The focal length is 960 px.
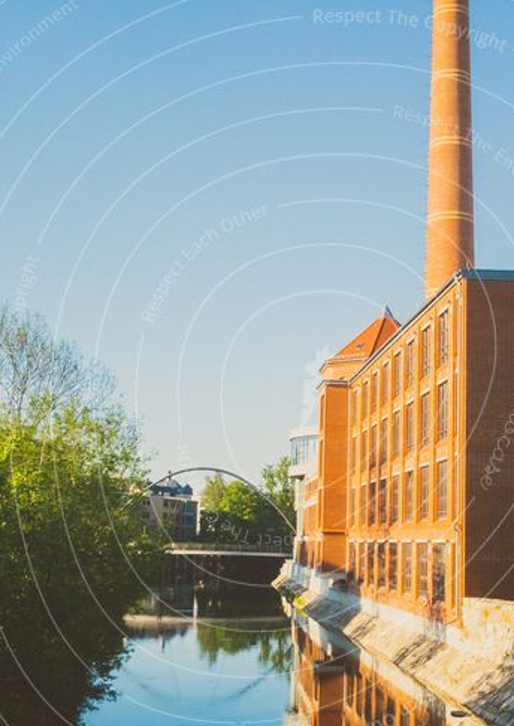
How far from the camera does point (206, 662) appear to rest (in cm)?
4237

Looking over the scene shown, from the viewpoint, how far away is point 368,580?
5549 cm

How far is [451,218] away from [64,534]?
28.7 m

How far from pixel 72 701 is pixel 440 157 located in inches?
1326

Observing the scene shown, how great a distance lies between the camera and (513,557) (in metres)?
34.3

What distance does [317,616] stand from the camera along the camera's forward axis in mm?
63478

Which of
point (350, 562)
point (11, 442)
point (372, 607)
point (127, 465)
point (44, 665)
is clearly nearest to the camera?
point (44, 665)

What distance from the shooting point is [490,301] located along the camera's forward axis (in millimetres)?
36237

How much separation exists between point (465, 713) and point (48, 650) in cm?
1327

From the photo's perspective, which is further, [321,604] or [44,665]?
[321,604]

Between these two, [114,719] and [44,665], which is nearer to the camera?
[44,665]

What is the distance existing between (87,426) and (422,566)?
52.3 ft

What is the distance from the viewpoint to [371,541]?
182ft

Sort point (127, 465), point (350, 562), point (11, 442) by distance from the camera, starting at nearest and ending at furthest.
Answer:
point (11, 442) → point (127, 465) → point (350, 562)

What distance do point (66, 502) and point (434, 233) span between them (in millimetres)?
26521

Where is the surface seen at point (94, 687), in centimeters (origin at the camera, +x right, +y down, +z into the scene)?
(-390, 782, 2283)

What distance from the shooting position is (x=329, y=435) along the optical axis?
69.1 metres

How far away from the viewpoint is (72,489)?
95.5 feet

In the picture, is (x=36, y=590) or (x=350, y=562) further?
(x=350, y=562)

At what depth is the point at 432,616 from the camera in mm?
37900

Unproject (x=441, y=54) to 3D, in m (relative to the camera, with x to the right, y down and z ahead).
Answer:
(9.03, -15.01, 47.33)

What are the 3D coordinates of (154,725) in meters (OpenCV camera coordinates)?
(-2.95, 10.42, 27.11)

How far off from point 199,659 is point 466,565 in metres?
14.9
